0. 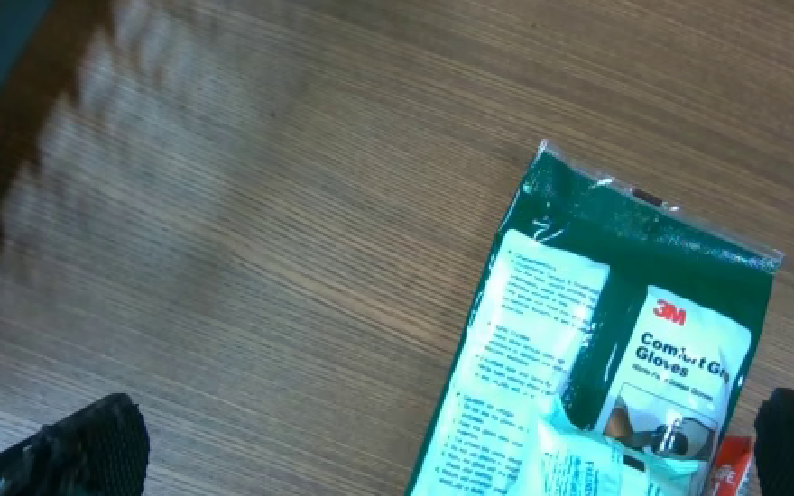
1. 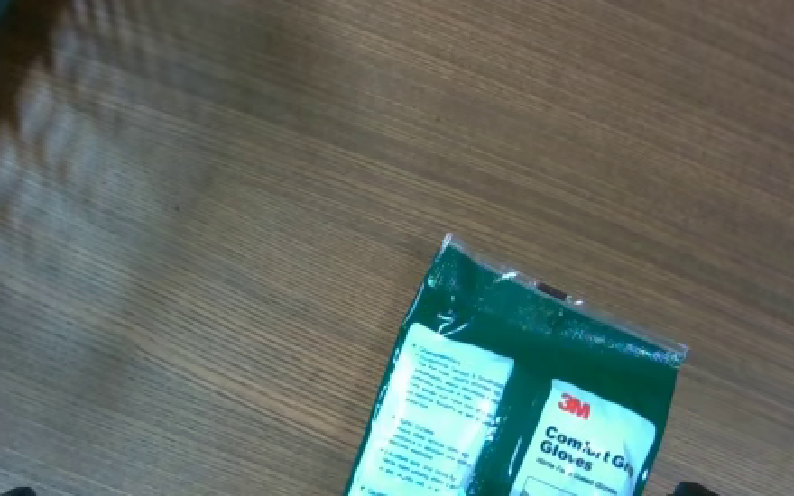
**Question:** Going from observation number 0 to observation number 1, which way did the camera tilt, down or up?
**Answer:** Up.

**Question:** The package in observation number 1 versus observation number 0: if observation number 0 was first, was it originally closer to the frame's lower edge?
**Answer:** No.

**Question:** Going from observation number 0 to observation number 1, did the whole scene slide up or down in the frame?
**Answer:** Down.

